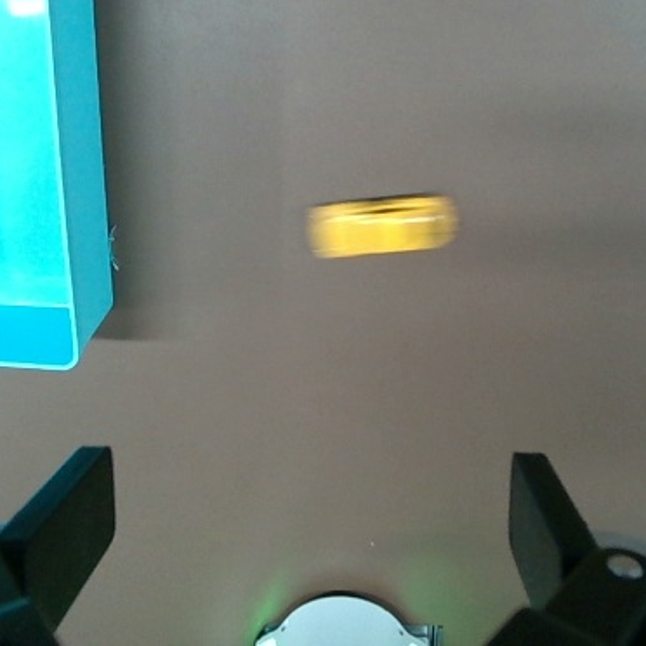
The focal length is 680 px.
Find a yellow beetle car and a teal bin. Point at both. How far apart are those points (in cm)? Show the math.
Yellow beetle car: at (384, 228), depth ≈ 60.1 cm
Teal bin: at (87, 145), depth ≈ 55.5 cm
Offset across the image ≈ 25.6 cm
Depth offset = 60.1 - 55.5 = 4.6 cm
Total distance = √(offset across the image² + depth offset²) = √(25.6² + 4.6²) = 26.0 cm
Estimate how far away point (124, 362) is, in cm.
64.8
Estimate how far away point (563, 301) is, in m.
0.62
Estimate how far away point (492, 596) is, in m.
0.71
